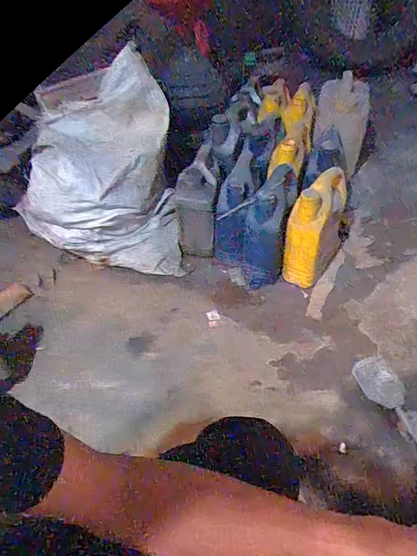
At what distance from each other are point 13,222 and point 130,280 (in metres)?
0.36

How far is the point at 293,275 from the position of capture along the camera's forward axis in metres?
1.09

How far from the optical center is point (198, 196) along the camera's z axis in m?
1.04

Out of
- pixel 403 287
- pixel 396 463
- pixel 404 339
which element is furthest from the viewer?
pixel 403 287

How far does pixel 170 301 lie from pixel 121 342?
0.559ft

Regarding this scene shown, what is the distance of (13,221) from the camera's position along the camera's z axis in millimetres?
1069

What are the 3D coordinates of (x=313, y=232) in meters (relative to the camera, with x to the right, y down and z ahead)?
(0.277, -0.120, 1.018)

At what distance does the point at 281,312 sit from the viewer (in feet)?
3.40

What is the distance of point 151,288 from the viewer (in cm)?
111.5

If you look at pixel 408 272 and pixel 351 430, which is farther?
pixel 408 272

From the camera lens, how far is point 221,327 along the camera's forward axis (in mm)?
1013

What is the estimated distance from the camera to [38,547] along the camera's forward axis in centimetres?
31.0

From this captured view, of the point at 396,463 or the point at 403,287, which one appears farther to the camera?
the point at 403,287

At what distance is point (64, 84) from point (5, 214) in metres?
0.40

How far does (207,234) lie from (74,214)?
1.194 ft

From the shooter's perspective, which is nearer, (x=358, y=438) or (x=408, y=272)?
(x=358, y=438)

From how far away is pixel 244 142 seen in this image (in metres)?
0.95

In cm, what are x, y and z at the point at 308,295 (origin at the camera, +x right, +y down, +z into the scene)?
(28.5, 4.9, 109.6)

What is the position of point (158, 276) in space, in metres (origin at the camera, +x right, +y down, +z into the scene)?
(-0.148, -0.004, 1.134)

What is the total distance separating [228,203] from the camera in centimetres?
102.4

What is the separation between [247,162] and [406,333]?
1.960ft

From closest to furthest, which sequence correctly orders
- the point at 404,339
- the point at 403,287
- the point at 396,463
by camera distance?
the point at 396,463 < the point at 404,339 < the point at 403,287

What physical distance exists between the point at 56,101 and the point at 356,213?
3.088 ft
